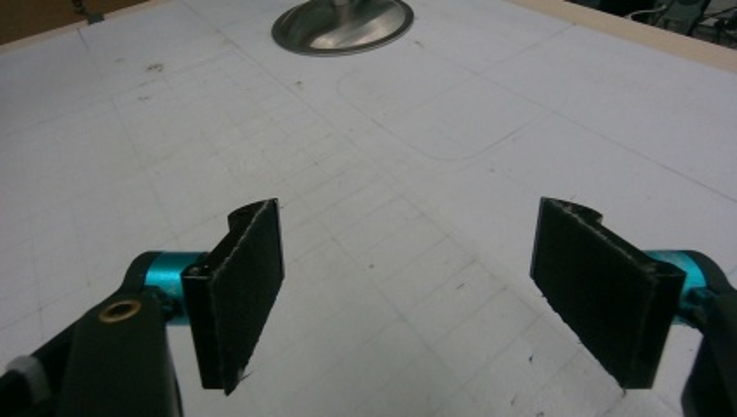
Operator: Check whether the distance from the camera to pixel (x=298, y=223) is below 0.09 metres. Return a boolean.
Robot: False
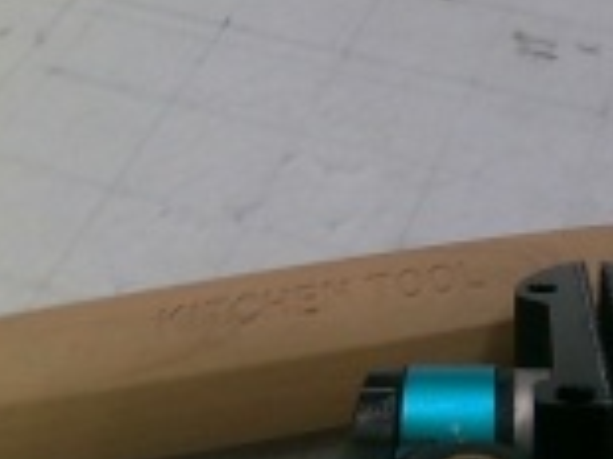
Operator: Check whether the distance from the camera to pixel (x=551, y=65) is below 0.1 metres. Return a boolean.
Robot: False
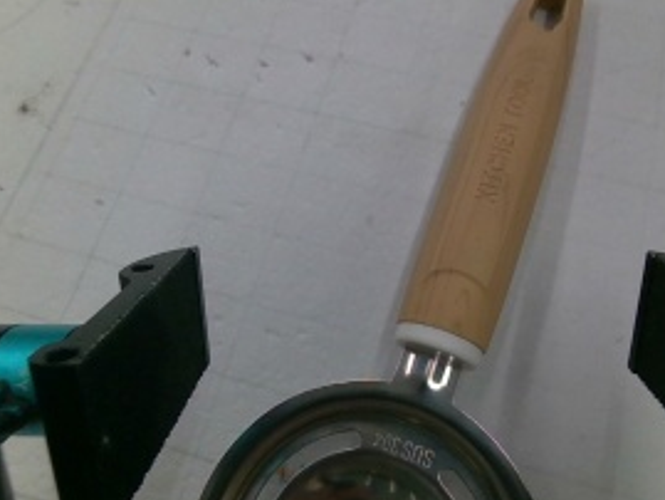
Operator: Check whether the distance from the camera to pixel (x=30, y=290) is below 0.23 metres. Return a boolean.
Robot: True
